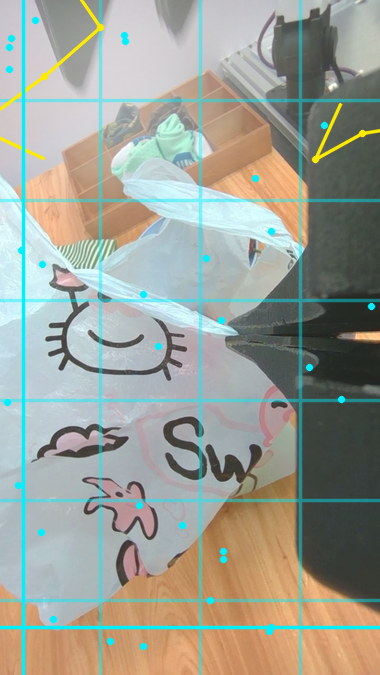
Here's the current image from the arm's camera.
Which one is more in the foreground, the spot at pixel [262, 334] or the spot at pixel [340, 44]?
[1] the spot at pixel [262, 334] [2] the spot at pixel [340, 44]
1
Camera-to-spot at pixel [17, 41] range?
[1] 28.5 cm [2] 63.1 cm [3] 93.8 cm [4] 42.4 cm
2
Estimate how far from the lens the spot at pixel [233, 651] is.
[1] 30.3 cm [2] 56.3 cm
1
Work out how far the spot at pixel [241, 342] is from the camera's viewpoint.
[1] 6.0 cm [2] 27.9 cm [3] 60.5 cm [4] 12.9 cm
4
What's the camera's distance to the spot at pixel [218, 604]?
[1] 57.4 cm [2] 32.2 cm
2
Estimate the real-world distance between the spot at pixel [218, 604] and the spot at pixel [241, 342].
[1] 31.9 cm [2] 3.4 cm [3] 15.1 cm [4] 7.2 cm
1
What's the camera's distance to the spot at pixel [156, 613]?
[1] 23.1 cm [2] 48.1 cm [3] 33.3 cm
3
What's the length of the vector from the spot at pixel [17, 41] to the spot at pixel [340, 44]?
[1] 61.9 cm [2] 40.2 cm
1
